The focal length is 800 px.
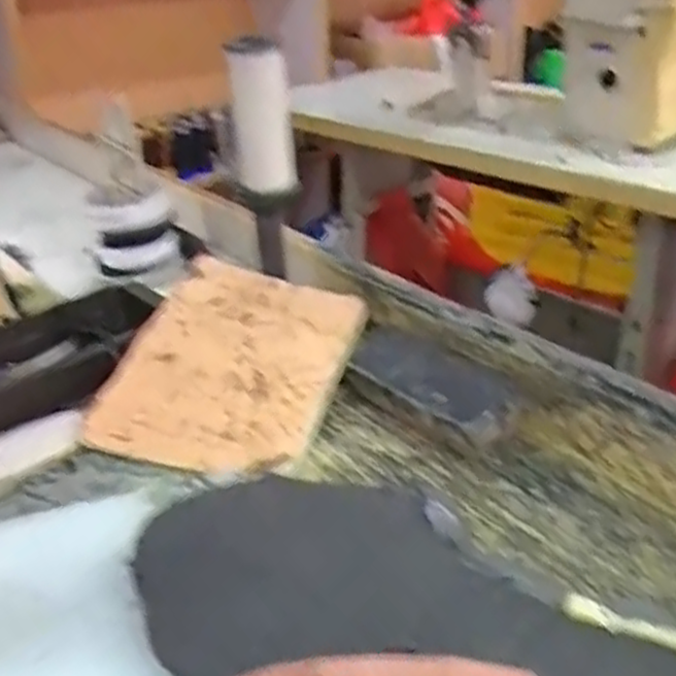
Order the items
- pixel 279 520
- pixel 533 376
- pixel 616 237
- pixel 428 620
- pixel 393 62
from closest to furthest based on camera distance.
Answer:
pixel 428 620, pixel 279 520, pixel 533 376, pixel 616 237, pixel 393 62

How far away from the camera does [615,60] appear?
4.795 feet

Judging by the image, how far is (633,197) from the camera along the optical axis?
1306 mm

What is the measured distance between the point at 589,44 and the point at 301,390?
3.463ft

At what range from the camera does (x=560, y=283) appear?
6.644 feet

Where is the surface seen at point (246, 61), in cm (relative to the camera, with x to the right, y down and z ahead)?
(-8.4, -25.3, 73.7)

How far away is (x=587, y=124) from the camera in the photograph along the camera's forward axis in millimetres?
1527

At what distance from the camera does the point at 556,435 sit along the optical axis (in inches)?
26.17

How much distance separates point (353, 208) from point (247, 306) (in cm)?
137.6

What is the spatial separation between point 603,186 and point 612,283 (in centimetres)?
82.2

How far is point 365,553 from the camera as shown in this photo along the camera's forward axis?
490 mm

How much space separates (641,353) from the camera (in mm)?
1505

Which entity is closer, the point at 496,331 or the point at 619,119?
the point at 496,331

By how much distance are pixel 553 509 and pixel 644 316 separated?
99.1 cm

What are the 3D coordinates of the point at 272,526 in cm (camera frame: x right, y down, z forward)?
(-4.1, 11.8, 50.0)

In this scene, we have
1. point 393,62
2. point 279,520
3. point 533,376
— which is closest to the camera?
point 279,520

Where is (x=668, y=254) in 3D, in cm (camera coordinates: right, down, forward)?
(58.9, -15.0, 143.3)

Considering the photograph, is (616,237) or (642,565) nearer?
(642,565)

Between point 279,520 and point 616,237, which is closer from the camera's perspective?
point 279,520

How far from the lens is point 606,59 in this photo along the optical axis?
1.473 meters

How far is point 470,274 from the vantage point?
2296 millimetres

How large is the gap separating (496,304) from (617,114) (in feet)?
1.369

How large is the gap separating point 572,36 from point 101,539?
1.304 metres
